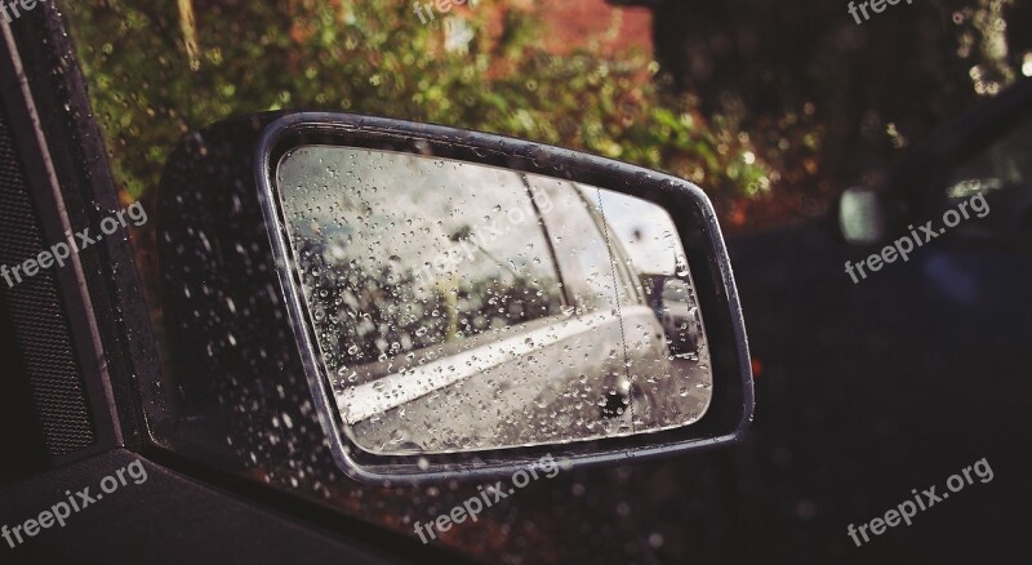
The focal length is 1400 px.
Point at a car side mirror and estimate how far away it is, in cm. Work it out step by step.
Pixel: (448, 293)
Edges: (159, 241), (747, 350)
Apparent span = √((747 - 159)² + (350 - 241)²) = 598 px
Physical span ≈ 22.9 cm
Depth = focal length · physical span / apparent span = 1400 · 22.9 / 598 = 53.6 cm
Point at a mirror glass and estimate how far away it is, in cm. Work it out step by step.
Pixel: (488, 305)
Edges: (290, 243), (708, 370)
Apparent span = √((708 - 290)² + (370 - 243)²) = 437 px
Physical span ≈ 17.0 cm
Depth = focal length · physical span / apparent span = 1400 · 17.0 / 437 = 54.5 cm
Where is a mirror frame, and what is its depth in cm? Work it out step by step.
Pixel: (537, 163)
Edges: (258, 194), (750, 376)
Apparent span = √((750 - 258)² + (376 - 194)²) = 525 px
Physical span ≈ 20.4 cm
Depth = focal length · physical span / apparent span = 1400 · 20.4 / 525 = 54.4 cm
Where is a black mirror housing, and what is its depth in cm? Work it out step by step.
Pixel: (272, 339)
Edges: (164, 283), (742, 319)
Apparent span = √((742 - 164)² + (319 - 283)²) = 579 px
Physical span ≈ 21.4 cm
Depth = focal length · physical span / apparent span = 1400 · 21.4 / 579 = 51.7 cm
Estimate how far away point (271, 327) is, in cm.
50.6
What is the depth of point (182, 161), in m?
0.527
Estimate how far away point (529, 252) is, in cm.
56.9
